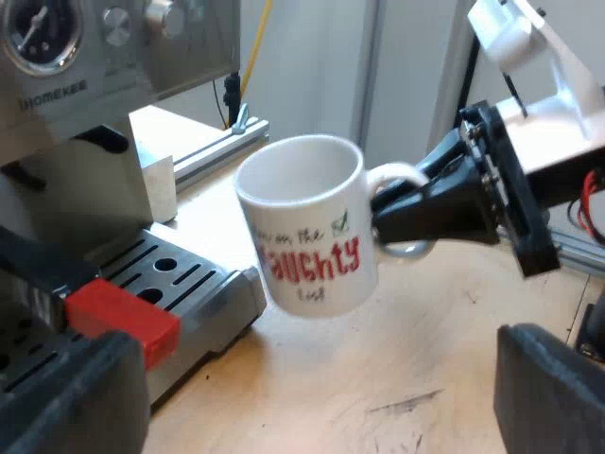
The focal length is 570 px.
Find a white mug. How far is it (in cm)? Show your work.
Location: (305, 188)
Endpoints: (271, 298), (349, 142)
Apparent span = sqrt((349 - 271)^2 + (298 - 142)^2) = 174 px
Real span: about 11.4 cm
Distance = focal length * real span / apparent span = 570 * 11.4 / 174 = 37.3 cm
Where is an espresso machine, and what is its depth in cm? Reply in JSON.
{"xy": [114, 311], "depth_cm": 23.7}
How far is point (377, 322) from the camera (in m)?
0.534
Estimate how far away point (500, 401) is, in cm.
11.7
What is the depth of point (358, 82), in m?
1.444
